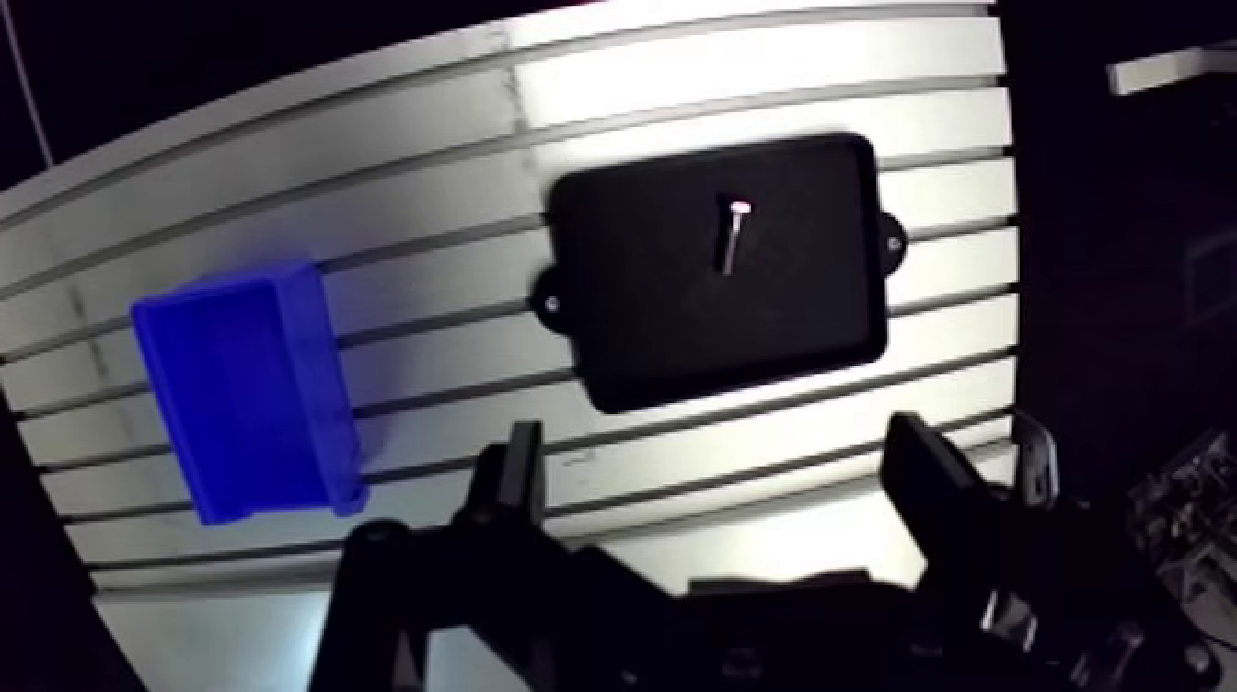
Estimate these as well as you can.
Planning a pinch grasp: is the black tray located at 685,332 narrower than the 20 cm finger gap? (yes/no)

yes

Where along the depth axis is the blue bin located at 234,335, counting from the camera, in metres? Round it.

The camera is 0.43 m from the blue bin located at 234,335.

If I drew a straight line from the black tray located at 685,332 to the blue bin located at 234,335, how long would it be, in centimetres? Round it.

The distance is about 30 cm.

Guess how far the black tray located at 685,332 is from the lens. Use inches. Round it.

Depth: 17 in.

